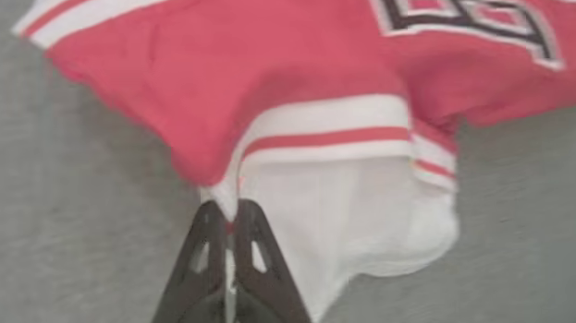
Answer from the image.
### how far apart the point at column 444, row 191 and the point at column 157, row 242
Give it in centimeters. Number only.
11.7

### Tell me how far into the scene the point at column 402, row 260 sits, measured from the camera. Give it in centimeters. Number only.
18.8

### What's the 3D distance the point at column 140, row 64 to the point at column 300, row 17, in centimeters? Number only.
5.6

